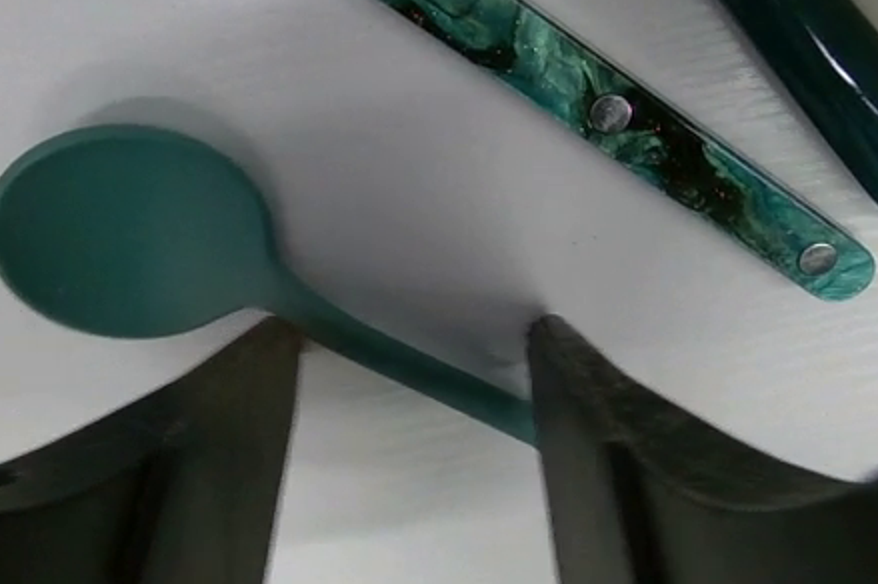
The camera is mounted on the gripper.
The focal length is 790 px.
To approach the teal spoon seen at 127,233, should a gripper at the image's centre head left or right in the picture? left
If the teal spoon seen at 127,233 swapped spots with whatever lies at the centre of the frame, would the teal spoon seen at 127,233 head right or left? right
